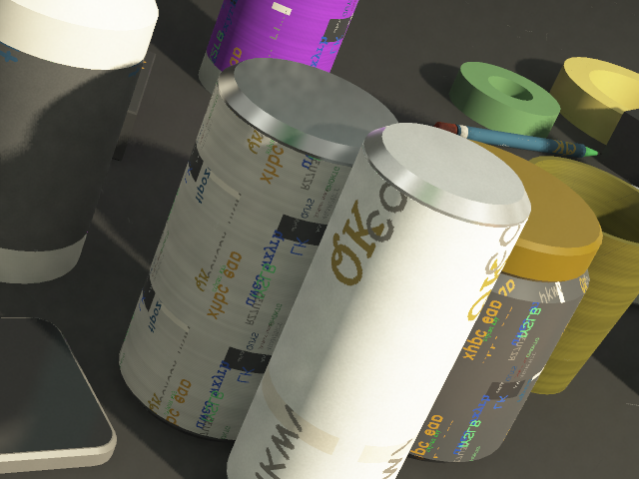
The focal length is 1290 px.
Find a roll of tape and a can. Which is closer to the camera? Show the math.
Roll of tape: at (503, 100), depth ≈ 81.7 cm
Can: at (382, 307), depth ≈ 37.2 cm
Comparison: 37.2 < 81.7
Closer to the camera: can
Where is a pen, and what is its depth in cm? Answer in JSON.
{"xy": [518, 141], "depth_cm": 80.1}
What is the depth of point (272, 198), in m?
0.40
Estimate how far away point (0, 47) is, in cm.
44.4
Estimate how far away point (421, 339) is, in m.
0.38
